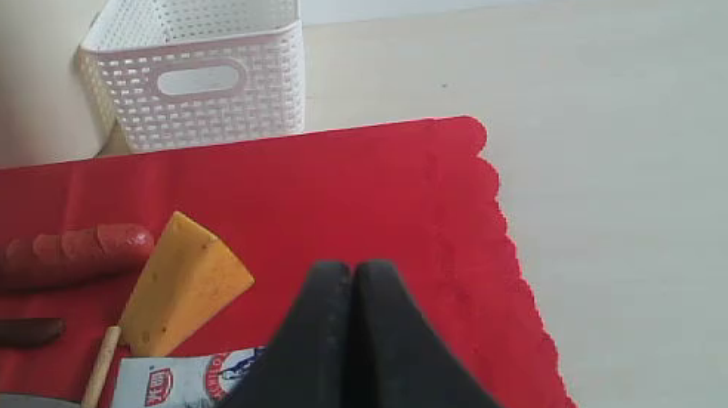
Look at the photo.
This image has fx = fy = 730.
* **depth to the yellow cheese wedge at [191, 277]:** 14 inches.
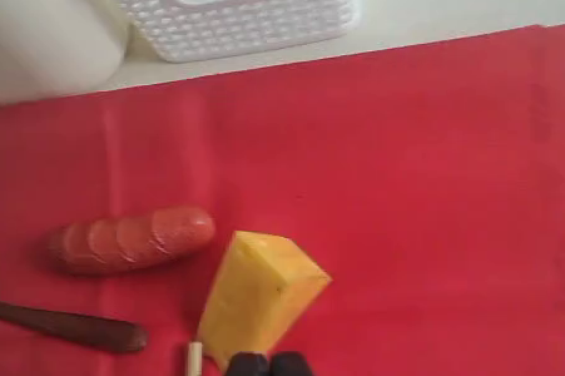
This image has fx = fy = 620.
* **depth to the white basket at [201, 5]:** 13 inches.
